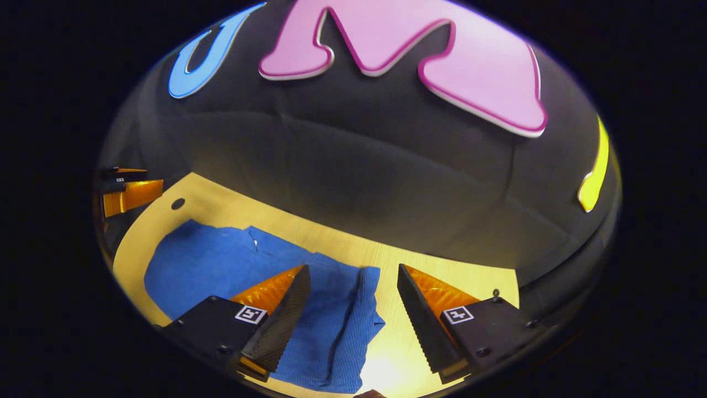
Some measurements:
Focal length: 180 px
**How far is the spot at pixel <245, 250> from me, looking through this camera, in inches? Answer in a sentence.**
The range from the camera to the spot at pixel <245, 250> is 11.3 in.

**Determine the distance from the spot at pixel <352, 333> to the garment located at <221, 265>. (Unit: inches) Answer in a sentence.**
The vector from the spot at pixel <352, 333> to the garment located at <221, 265> has a length of 10.6 in.

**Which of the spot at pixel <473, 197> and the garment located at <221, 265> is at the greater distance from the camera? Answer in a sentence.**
In terms of distance to the camera, between the spot at pixel <473, 197> and the garment located at <221, 265> the larger belongs to the garment located at <221, 265>.

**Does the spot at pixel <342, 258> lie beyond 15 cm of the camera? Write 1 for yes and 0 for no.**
1

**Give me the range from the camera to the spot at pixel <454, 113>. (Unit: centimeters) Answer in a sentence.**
The distance between the lens and the spot at pixel <454, 113> is 14.1 cm.

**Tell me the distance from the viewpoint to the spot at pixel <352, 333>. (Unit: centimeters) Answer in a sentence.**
In camera coordinates, the spot at pixel <352, 333> has a depth of 19.2 cm.

